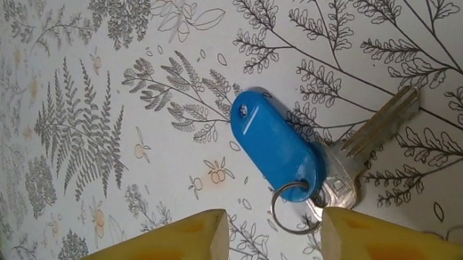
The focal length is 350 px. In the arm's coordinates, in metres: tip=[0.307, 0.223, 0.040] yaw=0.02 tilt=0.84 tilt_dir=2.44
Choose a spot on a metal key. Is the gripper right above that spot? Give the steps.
Metal key: pixel (345, 158)
Where the gripper would land: (329, 203)
Offset right in the picture ≈ 0.006 m
Offset up in the picture ≈ 0.016 m
Picture right, in the arm's axes = (cos(yaw), sin(yaw)) = (cos(0.02), sin(0.02)) = (1.000, 0.020)
Picture up, in the arm's axes = (-sin(yaw), cos(yaw)) = (-0.020, 1.000)
Move = offset right × picture right + offset up × picture up = 0.006 × (1.000, 0.020) + 0.016 × (-0.020, 1.000) = (0.006, 0.016) m
New position = tip + move = (0.307, 0.223) + (0.006, 0.016) = (0.313, 0.239) m
Distance to move = √(0.006² + 0.016²) = 0.017 m
Lined up (within 0.02 m)? 0.017 < 0.02, so yes
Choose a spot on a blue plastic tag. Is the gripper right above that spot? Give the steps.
Blue plastic tag: pixel (279, 151)
Where the gripper would land: (329, 203)
Offset right in the picture ≈ -0.017 m
Offset up in the picture ≈ 0.017 m
Picture right, in the arm's axes = (cos(yaw), sin(yaw)) = (cos(0.02), sin(0.02)) = (1.000, 0.020)
Picture up, in the arm's axes = (-sin(yaw), cos(yaw)) = (-0.020, 1.000)
Move = offset right × picture right + offset up × picture up = -0.017 × (1.000, 0.020) + 0.017 × (-0.020, 1.000) = (-0.017, 0.017) m
New position = tip + move = (0.307, 0.223) + (-0.017, 0.017) = (0.290, 0.240) m
Distance to move = √((-0.017)² + 0.017²) = 0.024 m
Lined up (within 0.02 m)? 0.024 ≥ 0.02, so no
